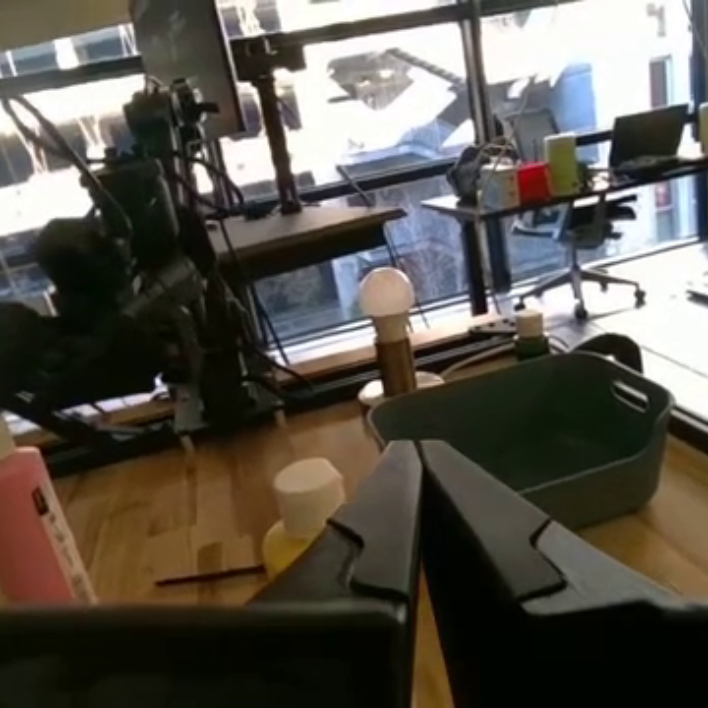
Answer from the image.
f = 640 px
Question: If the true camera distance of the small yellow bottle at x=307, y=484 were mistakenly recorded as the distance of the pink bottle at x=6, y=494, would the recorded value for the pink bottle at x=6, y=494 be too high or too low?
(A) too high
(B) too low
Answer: (B)

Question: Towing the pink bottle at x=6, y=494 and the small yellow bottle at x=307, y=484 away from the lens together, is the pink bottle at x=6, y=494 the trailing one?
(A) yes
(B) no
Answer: (B)

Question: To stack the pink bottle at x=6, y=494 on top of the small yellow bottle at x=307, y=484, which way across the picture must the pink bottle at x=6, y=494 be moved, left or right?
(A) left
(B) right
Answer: (B)

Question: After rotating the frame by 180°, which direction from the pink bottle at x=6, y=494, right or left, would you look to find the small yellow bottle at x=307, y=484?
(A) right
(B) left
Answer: (B)

